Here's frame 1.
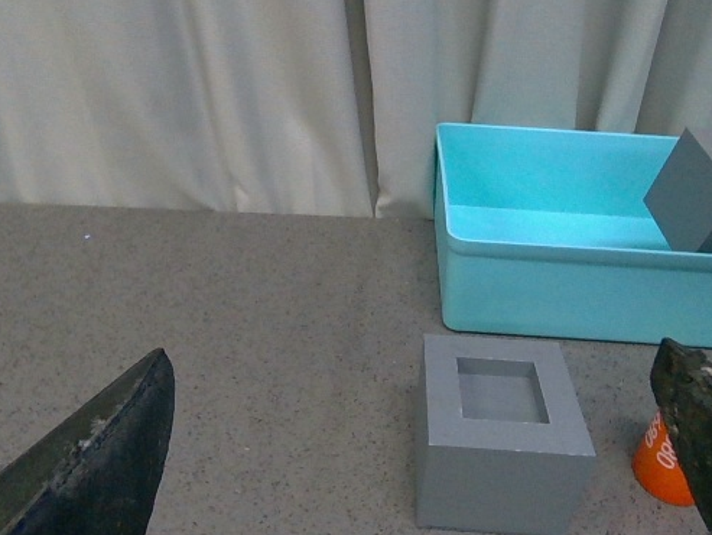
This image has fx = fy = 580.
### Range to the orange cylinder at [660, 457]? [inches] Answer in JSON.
{"value_in": 14.6}

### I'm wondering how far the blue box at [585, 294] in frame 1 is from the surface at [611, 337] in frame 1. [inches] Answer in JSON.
{"value_in": 2.4}

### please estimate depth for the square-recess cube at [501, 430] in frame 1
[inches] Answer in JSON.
{"value_in": 12.8}

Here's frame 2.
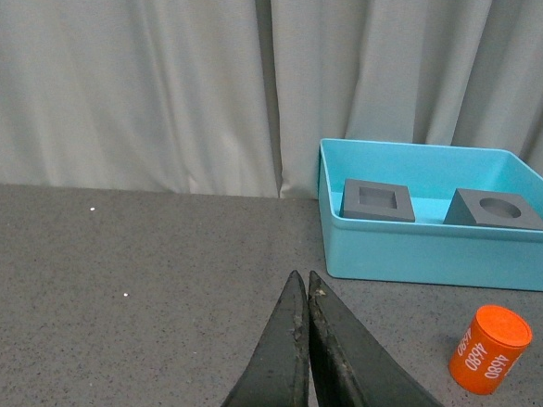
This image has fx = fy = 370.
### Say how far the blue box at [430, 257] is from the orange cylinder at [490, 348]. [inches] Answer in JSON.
{"value_in": 5.7}

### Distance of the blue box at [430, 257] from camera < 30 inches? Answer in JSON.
{"value": true}

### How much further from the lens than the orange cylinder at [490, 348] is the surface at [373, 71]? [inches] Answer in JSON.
{"value_in": 8.6}

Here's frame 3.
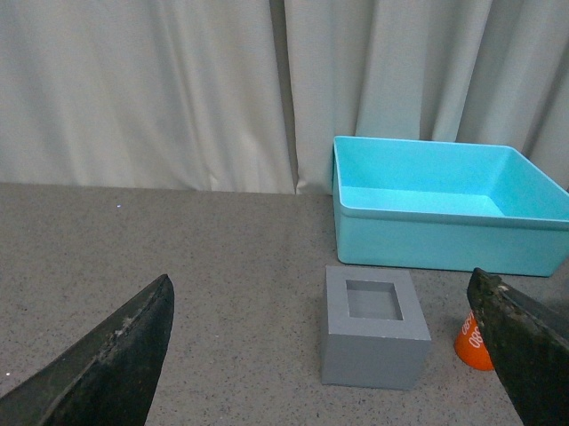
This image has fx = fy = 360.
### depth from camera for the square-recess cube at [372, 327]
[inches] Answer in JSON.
{"value_in": 12.6}

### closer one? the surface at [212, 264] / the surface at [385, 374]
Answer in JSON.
{"value": "surface at [385, 374]"}

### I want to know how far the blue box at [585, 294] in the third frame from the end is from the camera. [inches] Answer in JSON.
{"value_in": 18.3}

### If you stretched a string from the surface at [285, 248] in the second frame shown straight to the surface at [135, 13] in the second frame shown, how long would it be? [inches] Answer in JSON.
{"value_in": 15.6}

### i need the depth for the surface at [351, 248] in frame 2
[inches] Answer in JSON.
{"value_in": 18.0}

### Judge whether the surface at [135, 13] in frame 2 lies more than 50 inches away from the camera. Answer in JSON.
{"value": false}

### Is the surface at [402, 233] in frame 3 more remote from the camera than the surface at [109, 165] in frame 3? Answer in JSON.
{"value": false}

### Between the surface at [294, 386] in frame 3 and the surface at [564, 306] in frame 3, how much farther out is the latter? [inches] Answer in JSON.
{"value_in": 3.8}

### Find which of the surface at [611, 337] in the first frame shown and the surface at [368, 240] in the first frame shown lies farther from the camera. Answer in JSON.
{"value": "surface at [368, 240] in the first frame shown"}

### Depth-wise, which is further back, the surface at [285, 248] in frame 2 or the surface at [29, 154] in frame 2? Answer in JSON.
{"value": "surface at [29, 154] in frame 2"}

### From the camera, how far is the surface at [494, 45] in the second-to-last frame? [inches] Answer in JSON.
{"value_in": 22.1}

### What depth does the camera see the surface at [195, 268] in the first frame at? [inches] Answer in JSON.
{"value_in": 22.8}

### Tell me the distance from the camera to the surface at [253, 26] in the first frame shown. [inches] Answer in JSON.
{"value_in": 22.0}

